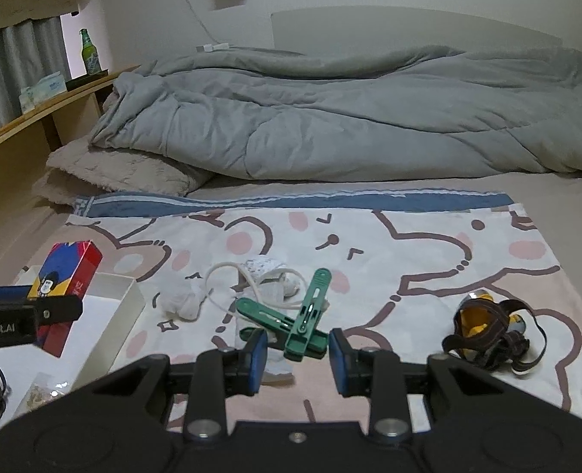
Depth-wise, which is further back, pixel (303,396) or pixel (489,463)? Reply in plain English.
In this photo, of pixel (303,396) and pixel (489,463), the more distant one is pixel (303,396).
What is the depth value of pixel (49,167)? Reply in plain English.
The z-distance from the camera to pixel (49,167) is 65.2 cm.
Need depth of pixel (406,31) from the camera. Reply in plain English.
Along the camera's viewing axis, pixel (406,31) is 90.1 cm out.
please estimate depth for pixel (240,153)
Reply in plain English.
The z-distance from the camera to pixel (240,153) is 69.7 cm.
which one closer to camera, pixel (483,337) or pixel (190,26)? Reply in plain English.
Weighing pixel (483,337) against pixel (190,26) for camera distance, the nearer is pixel (483,337).
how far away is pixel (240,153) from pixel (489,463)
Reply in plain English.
Pixel (489,463) and pixel (240,153) sit about 71.3 cm from each other.
